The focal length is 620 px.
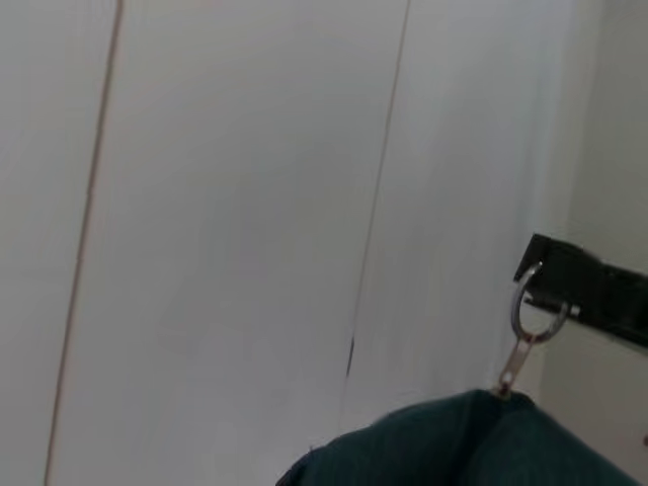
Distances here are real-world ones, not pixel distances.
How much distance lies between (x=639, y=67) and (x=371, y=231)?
1.243 meters

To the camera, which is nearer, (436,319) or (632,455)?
(436,319)

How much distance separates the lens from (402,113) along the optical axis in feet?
2.331

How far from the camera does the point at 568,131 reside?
4.669 feet

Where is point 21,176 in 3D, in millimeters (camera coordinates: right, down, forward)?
(-164, -39, 346)

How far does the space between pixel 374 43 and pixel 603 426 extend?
4.411 ft

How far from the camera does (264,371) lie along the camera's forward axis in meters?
0.568

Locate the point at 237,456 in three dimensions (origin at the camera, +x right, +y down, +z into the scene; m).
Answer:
(-0.072, 0.188, 0.555)

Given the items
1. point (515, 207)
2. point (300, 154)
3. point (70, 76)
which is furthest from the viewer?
point (515, 207)

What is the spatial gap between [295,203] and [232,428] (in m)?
0.208

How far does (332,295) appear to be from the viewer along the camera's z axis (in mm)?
650

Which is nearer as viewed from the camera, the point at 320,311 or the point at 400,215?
the point at 320,311

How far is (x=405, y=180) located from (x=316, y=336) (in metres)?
0.233

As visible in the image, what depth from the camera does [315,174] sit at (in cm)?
58.4

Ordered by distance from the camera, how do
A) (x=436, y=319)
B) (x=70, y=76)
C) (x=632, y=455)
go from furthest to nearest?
(x=632, y=455) > (x=436, y=319) > (x=70, y=76)

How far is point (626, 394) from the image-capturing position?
1.563m

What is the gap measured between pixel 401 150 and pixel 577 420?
47.52 inches

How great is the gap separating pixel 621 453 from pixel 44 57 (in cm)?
164.5

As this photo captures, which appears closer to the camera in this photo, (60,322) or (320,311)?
(60,322)

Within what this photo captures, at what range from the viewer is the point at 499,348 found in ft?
4.064

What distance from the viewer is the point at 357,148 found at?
0.641 metres

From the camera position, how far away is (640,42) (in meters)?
1.583

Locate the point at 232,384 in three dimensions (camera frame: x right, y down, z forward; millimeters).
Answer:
(-73, 119, 532)
